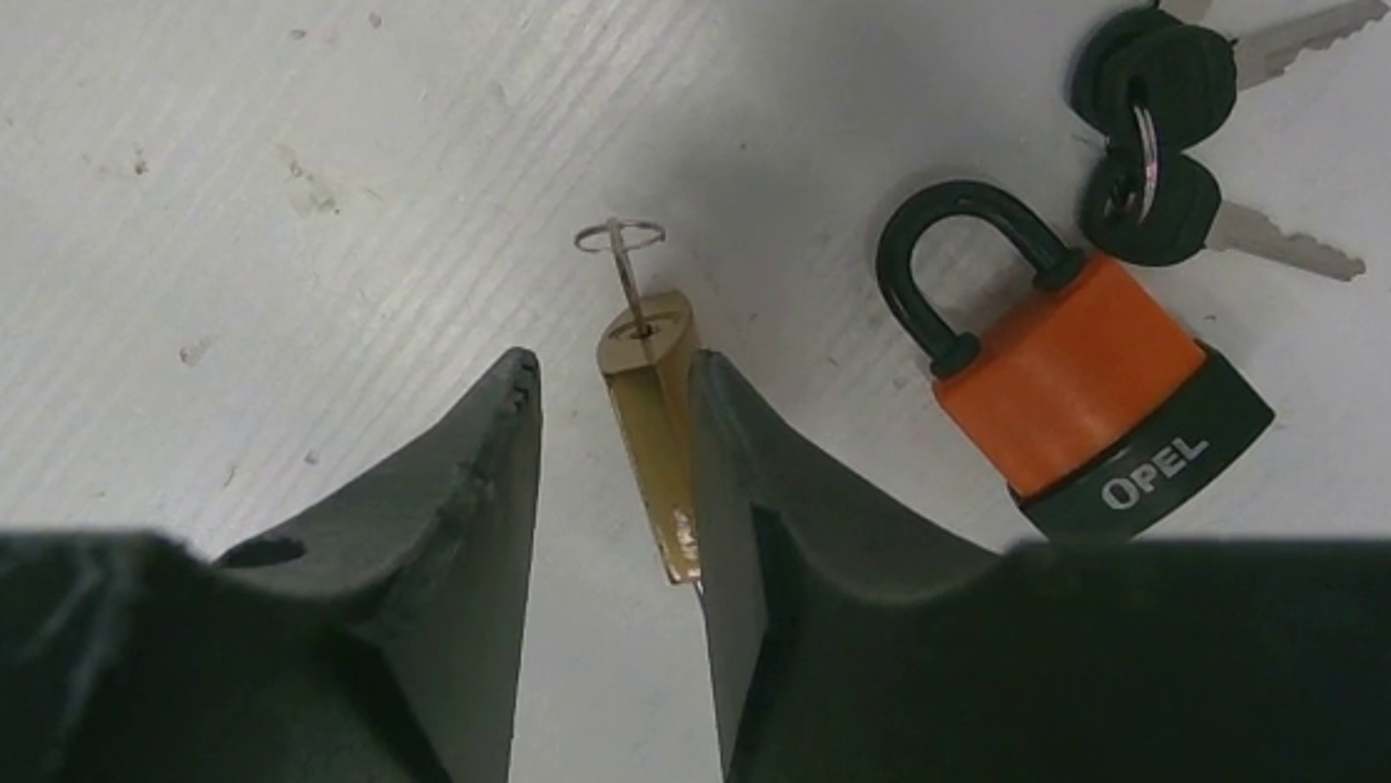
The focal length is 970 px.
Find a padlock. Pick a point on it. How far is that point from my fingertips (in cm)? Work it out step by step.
Where the fingertips would meet: pixel (615, 371), depth ≈ 14.9 cm
Padlock: pixel (1105, 412), depth ≈ 17.4 cm
Forward = object depth − fingertip depth = 17.4 − 14.9 = 2.5 cm
Right of the fingertips ≈ 8.8 cm
Down from the fingertips ≈ 1.1 cm
Distance = √(forward² + right² + down²) = √(2.5² + 8.8² + 1.1²) = 9.2 cm
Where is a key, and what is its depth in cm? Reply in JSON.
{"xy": [1187, 223], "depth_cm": 17.9}
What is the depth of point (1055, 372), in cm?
17.5
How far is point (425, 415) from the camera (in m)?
0.21
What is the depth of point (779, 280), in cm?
19.8
